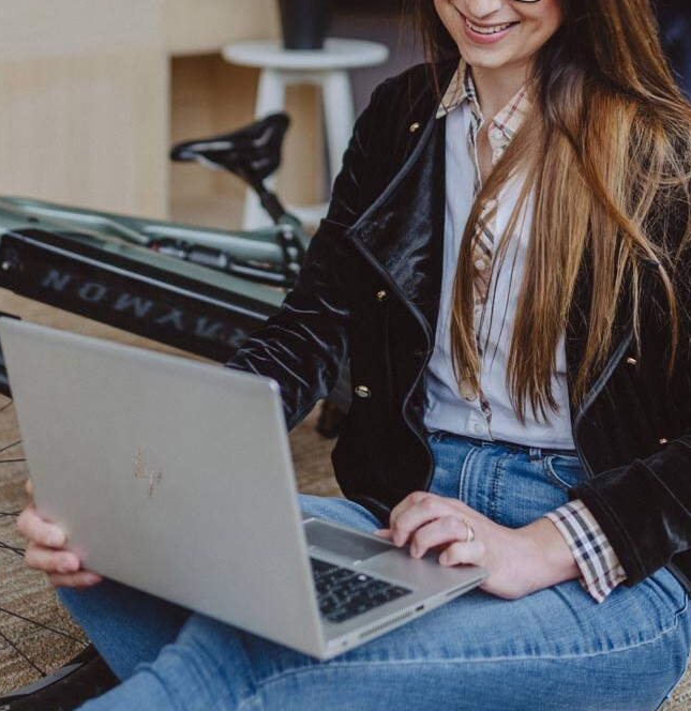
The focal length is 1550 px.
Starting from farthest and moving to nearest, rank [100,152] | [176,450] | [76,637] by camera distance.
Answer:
[100,152], [76,637], [176,450]

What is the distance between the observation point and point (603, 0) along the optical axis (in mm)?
1388

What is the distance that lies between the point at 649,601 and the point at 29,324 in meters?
0.62

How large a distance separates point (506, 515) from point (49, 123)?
2.36 meters

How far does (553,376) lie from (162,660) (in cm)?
46

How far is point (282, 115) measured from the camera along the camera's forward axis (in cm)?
264

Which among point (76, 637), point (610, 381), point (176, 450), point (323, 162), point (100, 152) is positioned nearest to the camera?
point (176, 450)

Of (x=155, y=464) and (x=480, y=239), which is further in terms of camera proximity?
(x=480, y=239)

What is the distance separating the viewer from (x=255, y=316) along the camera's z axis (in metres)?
2.15

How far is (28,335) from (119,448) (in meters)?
0.12

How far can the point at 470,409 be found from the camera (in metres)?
1.54

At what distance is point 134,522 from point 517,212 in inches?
18.2

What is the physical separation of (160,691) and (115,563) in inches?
4.9

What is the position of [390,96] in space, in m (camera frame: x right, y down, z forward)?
(0.05, -0.27, 1.62)

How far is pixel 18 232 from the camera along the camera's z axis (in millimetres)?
2247

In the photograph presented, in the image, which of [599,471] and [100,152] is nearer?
[599,471]

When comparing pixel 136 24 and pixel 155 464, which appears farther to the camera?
pixel 136 24

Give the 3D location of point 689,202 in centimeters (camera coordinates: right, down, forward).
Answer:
(31, -14, 140)

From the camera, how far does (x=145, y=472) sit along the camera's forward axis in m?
1.22

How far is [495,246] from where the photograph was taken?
148 cm

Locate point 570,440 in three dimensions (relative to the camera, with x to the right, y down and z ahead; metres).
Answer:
(0.22, 0.08, 1.50)

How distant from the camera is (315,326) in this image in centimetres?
159

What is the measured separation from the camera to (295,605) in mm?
1158
